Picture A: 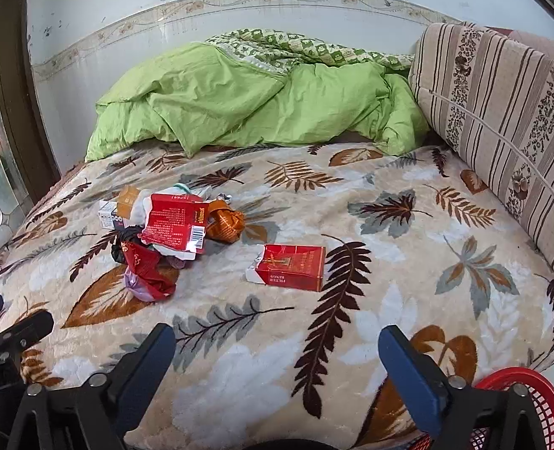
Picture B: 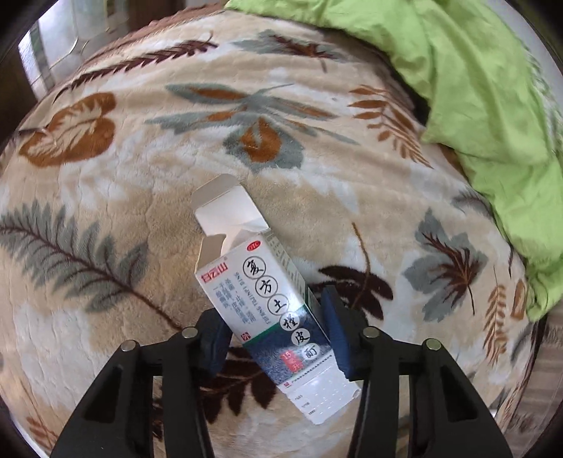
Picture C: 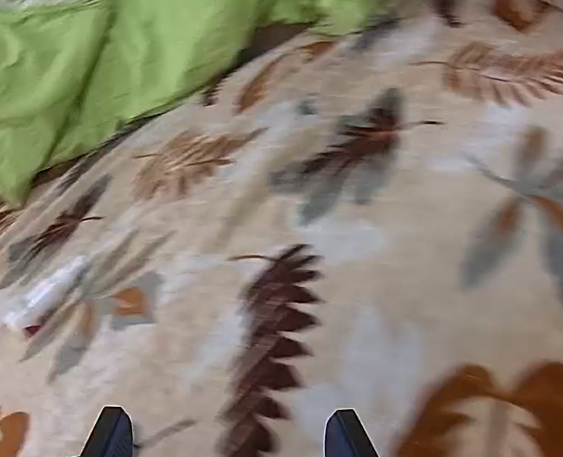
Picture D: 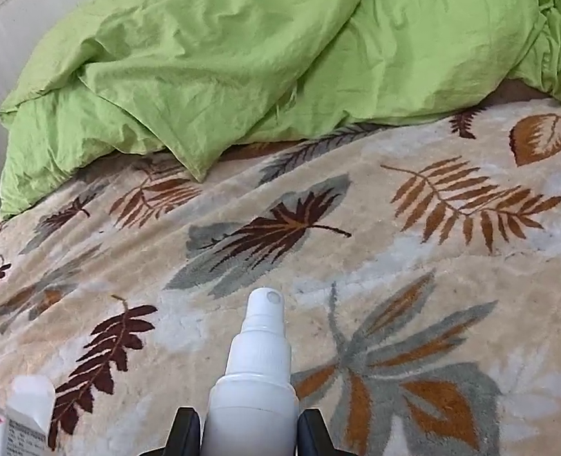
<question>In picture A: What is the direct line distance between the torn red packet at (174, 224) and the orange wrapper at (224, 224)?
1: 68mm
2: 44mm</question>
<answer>1</answer>
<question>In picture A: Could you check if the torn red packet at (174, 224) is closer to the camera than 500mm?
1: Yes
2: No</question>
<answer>1</answer>
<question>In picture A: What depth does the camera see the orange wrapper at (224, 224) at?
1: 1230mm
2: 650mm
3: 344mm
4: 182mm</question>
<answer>3</answer>
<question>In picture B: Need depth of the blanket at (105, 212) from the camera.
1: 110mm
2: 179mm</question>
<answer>1</answer>
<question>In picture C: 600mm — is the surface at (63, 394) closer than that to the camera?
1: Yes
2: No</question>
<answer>1</answer>
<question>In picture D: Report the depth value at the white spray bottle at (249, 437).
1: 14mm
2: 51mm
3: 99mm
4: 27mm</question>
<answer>3</answer>
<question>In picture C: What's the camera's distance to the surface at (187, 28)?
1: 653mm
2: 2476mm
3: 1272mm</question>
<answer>1</answer>
